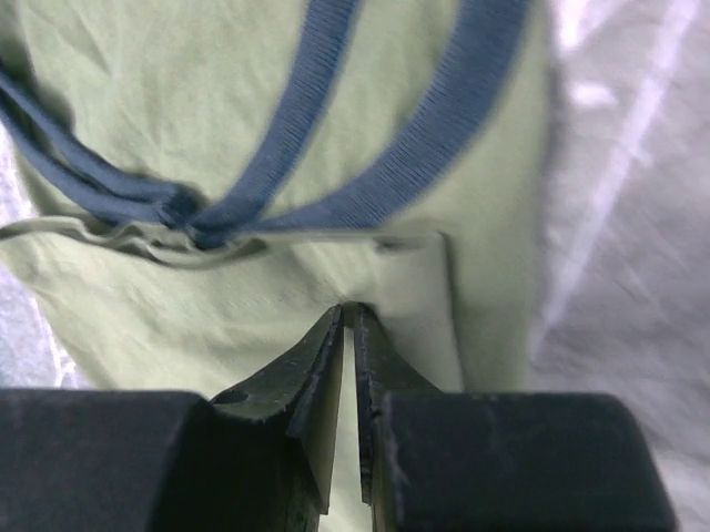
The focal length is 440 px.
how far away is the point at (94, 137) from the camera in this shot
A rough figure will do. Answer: ~19 centimeters
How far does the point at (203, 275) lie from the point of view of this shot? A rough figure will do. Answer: ~17 centimeters
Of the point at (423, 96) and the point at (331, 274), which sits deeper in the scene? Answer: The point at (331, 274)
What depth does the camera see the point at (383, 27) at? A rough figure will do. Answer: ~11 centimeters
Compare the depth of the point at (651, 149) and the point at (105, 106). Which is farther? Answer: The point at (105, 106)
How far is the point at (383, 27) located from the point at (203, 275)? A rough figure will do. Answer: ~11 centimeters
